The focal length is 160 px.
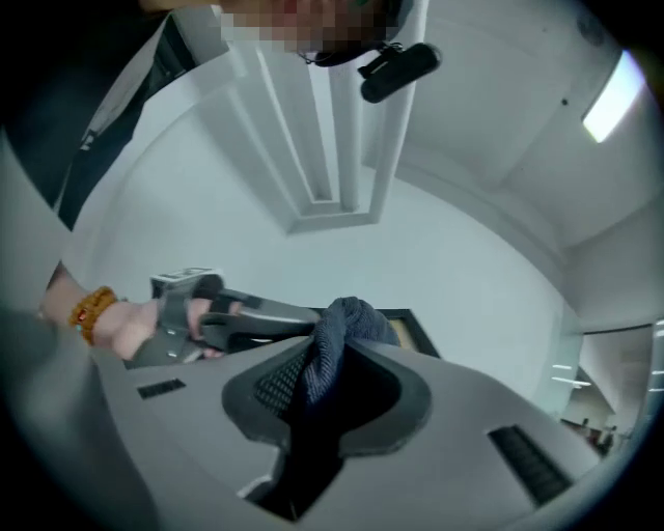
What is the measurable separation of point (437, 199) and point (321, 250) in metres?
0.98

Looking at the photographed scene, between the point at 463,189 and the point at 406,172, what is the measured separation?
525 mm

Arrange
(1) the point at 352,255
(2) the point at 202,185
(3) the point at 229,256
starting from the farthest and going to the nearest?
(1) the point at 352,255 > (3) the point at 229,256 > (2) the point at 202,185

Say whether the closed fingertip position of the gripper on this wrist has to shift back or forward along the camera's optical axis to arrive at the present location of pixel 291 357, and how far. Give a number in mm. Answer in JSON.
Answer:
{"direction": "back", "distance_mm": 31}

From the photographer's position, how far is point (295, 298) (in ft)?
3.12

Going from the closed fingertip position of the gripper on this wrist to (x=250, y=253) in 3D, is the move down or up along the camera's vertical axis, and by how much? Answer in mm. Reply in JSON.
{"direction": "up", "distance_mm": 112}

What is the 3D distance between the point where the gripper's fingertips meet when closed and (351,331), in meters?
0.02

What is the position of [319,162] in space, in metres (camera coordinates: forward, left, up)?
(0.926, 0.081, 0.659)

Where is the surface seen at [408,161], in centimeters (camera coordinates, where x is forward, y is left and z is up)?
(124.7, -72.5, 96.0)

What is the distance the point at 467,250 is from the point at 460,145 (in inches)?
41.58

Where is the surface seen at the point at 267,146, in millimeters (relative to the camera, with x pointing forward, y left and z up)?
(696, 344, 623)

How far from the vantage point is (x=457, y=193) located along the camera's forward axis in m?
1.03

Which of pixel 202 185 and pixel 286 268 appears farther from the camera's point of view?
pixel 286 268

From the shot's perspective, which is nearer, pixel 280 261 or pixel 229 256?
pixel 229 256

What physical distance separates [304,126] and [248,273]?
0.95 metres

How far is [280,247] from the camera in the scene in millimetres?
1083

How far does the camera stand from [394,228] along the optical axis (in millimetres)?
1005

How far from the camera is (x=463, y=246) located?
2.930 feet

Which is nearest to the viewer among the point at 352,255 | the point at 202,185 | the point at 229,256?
the point at 202,185

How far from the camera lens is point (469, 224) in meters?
0.93

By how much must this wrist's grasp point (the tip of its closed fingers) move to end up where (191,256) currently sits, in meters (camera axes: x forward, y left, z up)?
(0.469, 0.628, 0.081)

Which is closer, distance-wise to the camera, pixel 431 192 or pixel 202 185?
pixel 202 185

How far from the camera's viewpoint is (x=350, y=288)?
0.92 metres

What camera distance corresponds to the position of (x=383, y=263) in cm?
94.1

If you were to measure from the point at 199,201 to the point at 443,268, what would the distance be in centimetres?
134.5

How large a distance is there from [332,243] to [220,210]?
67.7cm

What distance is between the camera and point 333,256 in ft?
3.29
